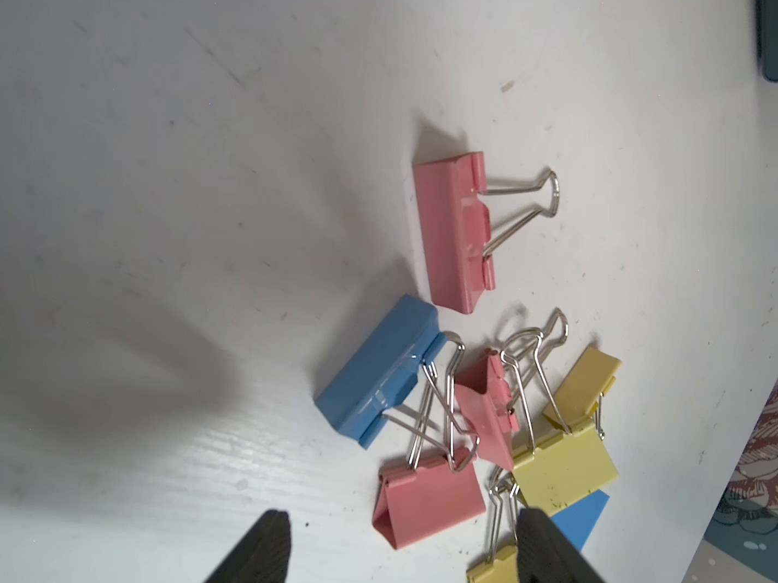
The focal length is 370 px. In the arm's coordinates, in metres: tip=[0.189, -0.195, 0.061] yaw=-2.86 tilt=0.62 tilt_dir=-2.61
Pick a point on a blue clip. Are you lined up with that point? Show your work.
Blue clip: pixel (381, 372)
Going straight down, the gripper lands at: (323, 421)
Error right in the picture ≈ 0.015 m
Error up in the picture ≈ 0.021 m
Picture right, in the arm's axes = (cos(yaw), sin(yaw)) = (cos(-2.86), sin(-2.86)) = (-0.961, -0.278)
Picture up, in the arm's axes = (-sin(yaw), cos(yaw)) = (0.278, -0.961)
Move = error right * picture right + error up * picture up = 0.015 * (-0.961, -0.278) + 0.021 * (0.278, -0.961) = (-0.009, -0.024) m
Goal = tip + move = (0.189, -0.195) + (-0.009, -0.024) = (0.180, -0.219) m
Distance to move = sqrt((-0.009)^2 + (-0.024)^2) = 0.026 m
Lined up (within 0.02 m)? 0.026 >= 0.02, so no
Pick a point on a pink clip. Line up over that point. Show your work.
Pink clip: pixel (428, 505)
Going straight down, the gripper lands at: (323, 421)
Error right in the picture ≈ 0.039 m
Error up in the picture ≈ -0.047 m
Picture right, in the arm's axes = (cos(yaw), sin(yaw)) = (cos(-2.86), sin(-2.86)) = (-0.961, -0.278)
Picture up, in the arm's axes = (-sin(yaw), cos(yaw)) = (0.278, -0.961)
Move = error right * picture right + error up * picture up = 0.039 * (-0.961, -0.278) + (-0.047) * (0.278, -0.961) = (-0.051, 0.034) m
Goal = tip + move = (0.189, -0.195) + (-0.051, 0.034) = (0.138, -0.161) m
Distance to move = sqrt((-0.051)^2 + 0.034^2) = 0.061 m
Lined up already (within 0.02 m)? 0.061 >= 0.02, so no
